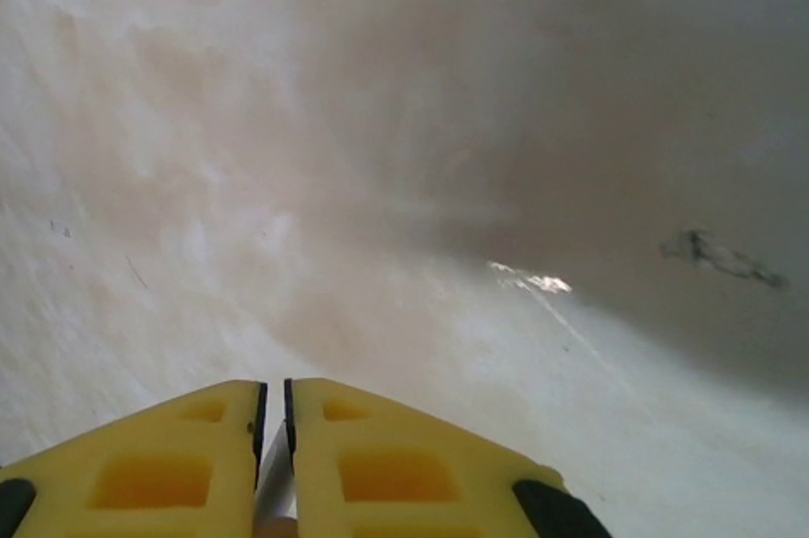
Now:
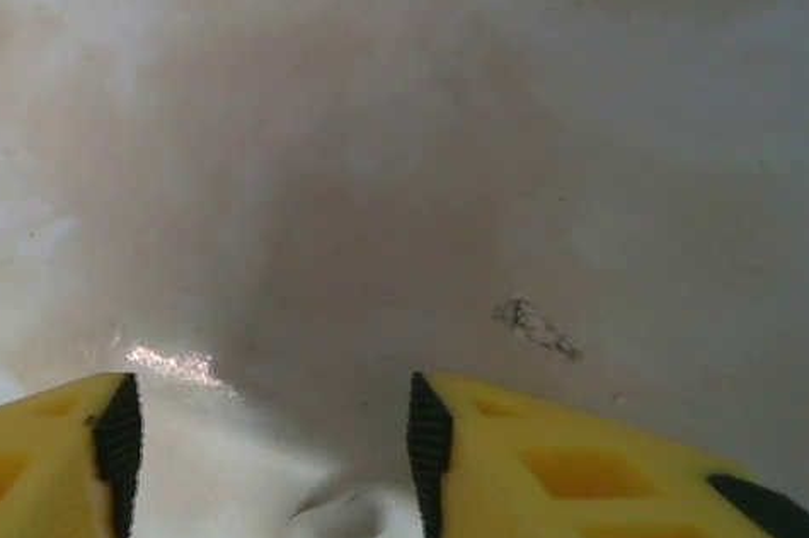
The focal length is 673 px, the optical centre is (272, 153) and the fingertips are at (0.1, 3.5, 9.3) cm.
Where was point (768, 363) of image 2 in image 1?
out of view
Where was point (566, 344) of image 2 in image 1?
[764, 272]
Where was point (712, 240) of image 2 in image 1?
out of view
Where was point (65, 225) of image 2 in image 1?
[284, 222]
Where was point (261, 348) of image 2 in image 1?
[462, 301]
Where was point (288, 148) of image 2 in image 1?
[426, 121]
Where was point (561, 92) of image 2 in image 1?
out of view
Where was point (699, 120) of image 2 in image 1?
out of view
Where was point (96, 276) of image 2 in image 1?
[318, 259]
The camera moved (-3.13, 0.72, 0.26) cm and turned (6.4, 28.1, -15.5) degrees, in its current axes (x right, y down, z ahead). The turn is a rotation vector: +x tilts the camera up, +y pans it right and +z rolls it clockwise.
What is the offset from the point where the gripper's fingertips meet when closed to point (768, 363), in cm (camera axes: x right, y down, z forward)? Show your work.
In image 1: out of view, so can't triangulate
Depth ≈ 8.2 cm
Right of the camera = (x - centre x) * depth / focal length = (768 - 272) * 8.2 / 673 = 6.0 cm
Down from the camera = (y - centre y) * depth / focal length = (363 - 153) * 8.2 / 673 = 2.6 cm
Offset = (right, down, depth) - fingertips = (6.0, 2.6, 8.2) - (0.1, 3.5, 9.3) = (5.9, -0.9, -1.1) cm
Would the fingertips close on that exact spot? no
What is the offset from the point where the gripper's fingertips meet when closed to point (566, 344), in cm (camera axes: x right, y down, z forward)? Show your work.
In image 1: (764, 272)
Lens distortion: small
With the camera's turn undone = (764, 272) rotated by (-6.4, -28.1, 15.5) degrees = (329, 392)
Shift in x = 329 - 566 = -237 px
Pixels from centre = 329 - 272 = 57 px
Depth = (focal length * move right - pixels from centre * move ahead) / shift = (673 * (-3.13) - 57 * 0.26) / (-237) = (-2106.49 - 14.82) / (-237) = -2121.31 / (-237) = 9.0 cm
Right of the camera = (x - centre x) * depth / focal length = (566 - 272) * 9.0 / 673 = 3.9 cm
Down from the camera = (y - centre y) * depth / focal length = (344 - 153) * 9.0 / 673 = 2.6 cm
Offset = (right, down, depth) - fingertips = (3.9, 2.6, 9.0) - (0.1, 3.5, 9.3) = (3.8, -0.9, -0.3) cm
Would the fingertips close on that exact spot? maybe
